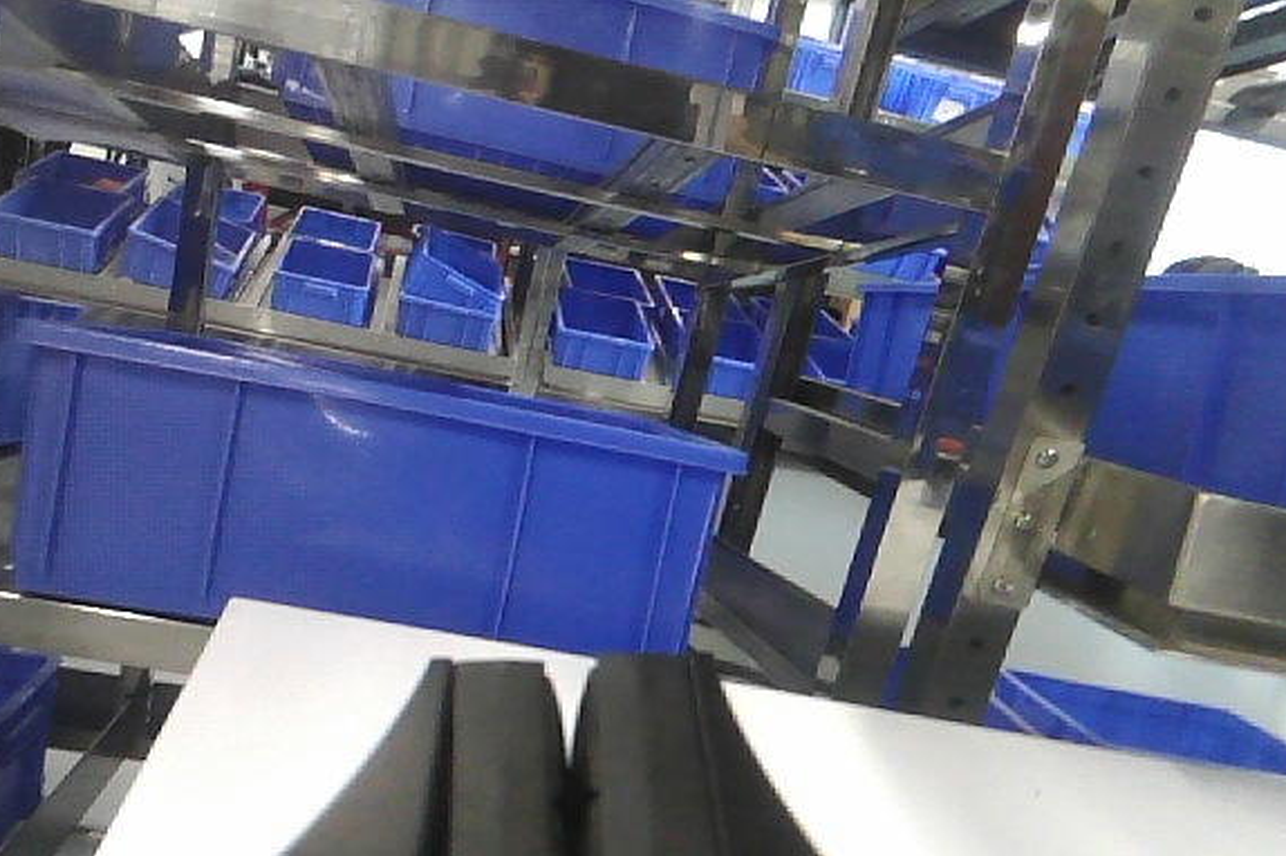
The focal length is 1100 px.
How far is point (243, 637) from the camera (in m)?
0.60
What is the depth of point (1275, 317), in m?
0.73
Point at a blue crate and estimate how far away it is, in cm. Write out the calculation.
Position in the image: (520, 520)
Opposite edges: (27, 451), (702, 558)
Apparent size = √((702 - 27)² + (558 - 451)²) = 683 px
Real size ≈ 43.7 cm
Distance = focal length × real size / apparent size = 1100 × 43.7 / 683 = 70.4 cm
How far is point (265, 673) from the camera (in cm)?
57.6
